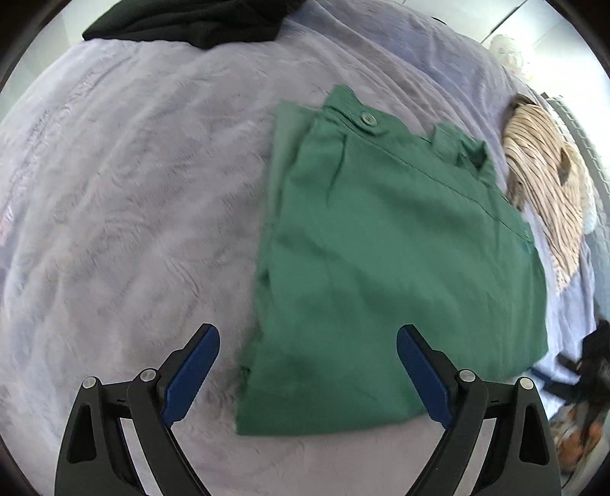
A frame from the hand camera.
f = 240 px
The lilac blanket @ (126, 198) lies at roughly 14.4 centimetres from the camera.
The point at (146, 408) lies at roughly 4.8 centimetres from the camera.
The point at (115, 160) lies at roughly 14.5 centimetres from the camera.
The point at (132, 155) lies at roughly 15.1 centimetres from the camera.
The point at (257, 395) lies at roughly 13.5 centimetres from the camera.
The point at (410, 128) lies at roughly 25.3 centimetres from the camera.
